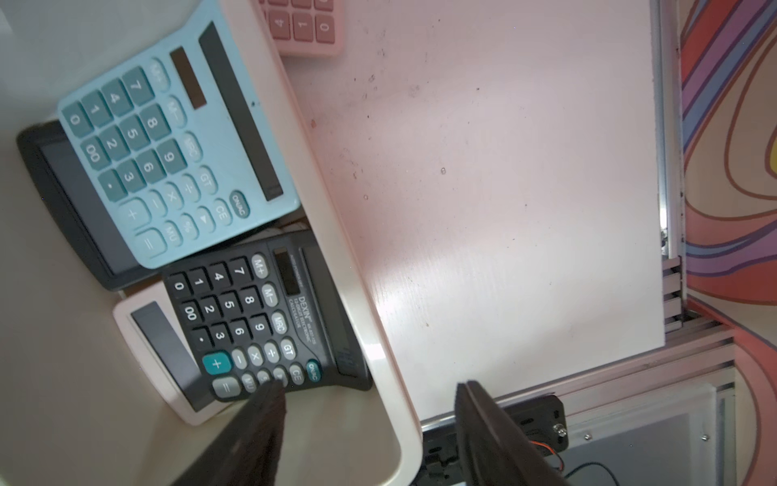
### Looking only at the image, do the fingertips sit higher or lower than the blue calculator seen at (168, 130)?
lower

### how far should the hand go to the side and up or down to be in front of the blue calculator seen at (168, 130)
13.5 cm to the left, 7.0 cm up

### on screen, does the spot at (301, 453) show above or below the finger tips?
below

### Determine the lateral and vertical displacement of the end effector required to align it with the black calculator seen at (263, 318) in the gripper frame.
8.5 cm to the left, 5.0 cm down

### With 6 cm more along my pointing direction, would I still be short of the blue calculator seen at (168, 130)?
yep

